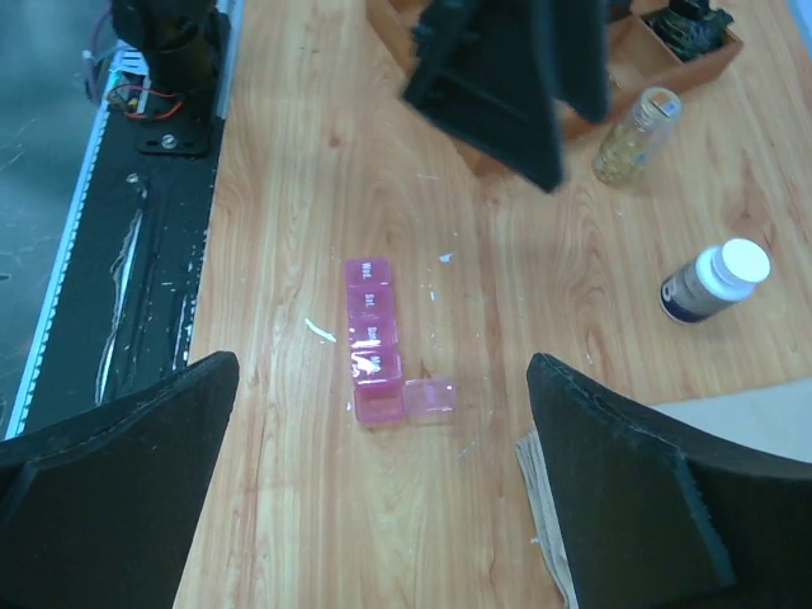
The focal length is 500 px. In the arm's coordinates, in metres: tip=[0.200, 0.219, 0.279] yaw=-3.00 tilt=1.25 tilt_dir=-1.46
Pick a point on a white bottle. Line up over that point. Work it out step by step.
White bottle: pixel (723, 275)
Going straight down, the gripper lands at: (365, 450)
Offset right in the image ≈ 0.284 m
Offset up in the image ≈ 0.130 m
Image right, in the arm's axes = (cos(yaw), sin(yaw)) = (cos(-3.00), sin(-3.00)) = (-0.990, -0.141)
Image up, in the arm's axes = (-sin(yaw), cos(yaw)) = (0.141, -0.990)
Move = offset right × image right + offset up × image up = 0.284 × (-0.990, -0.141) + 0.130 × (0.141, -0.990) = (-0.263, -0.169) m
Goal = tip + move = (0.200, 0.219) + (-0.263, -0.169) = (-0.063, 0.050) m
Length of the move = √((-0.263)² + (-0.169)²) = 0.313 m
Lined up to begin with (within 0.02 m)? 0.313 ≥ 0.02, so no
